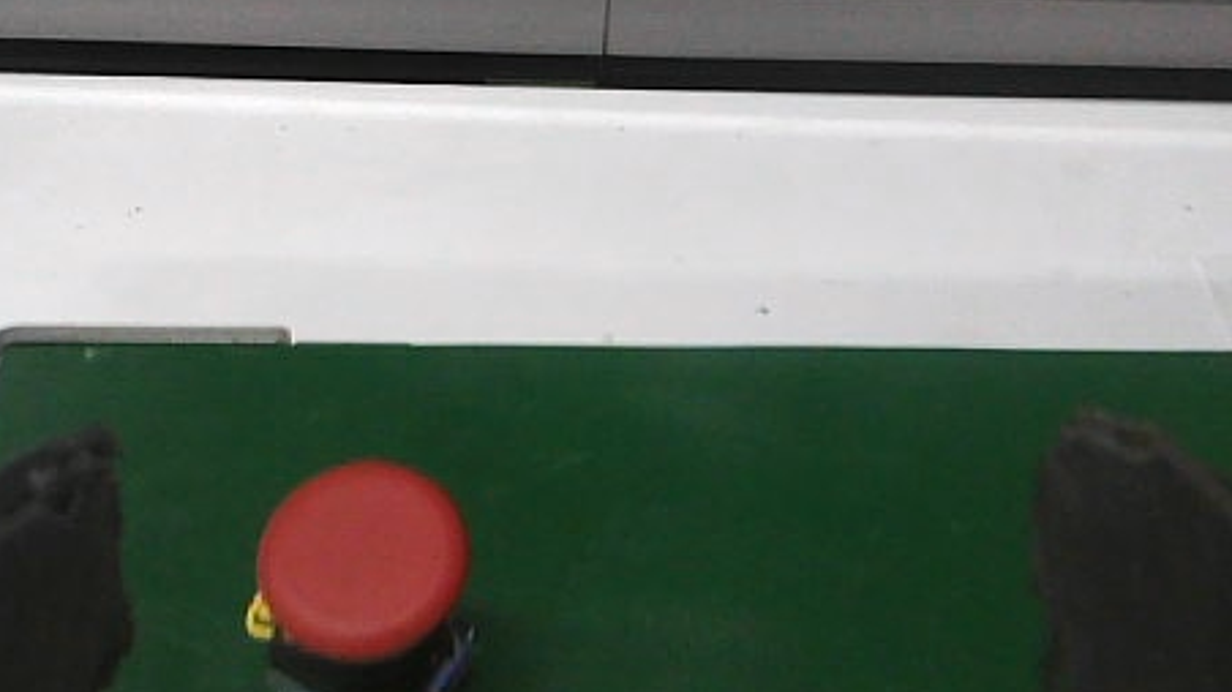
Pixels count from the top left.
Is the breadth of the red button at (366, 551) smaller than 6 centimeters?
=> Yes.
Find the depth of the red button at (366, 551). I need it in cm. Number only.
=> 26.1
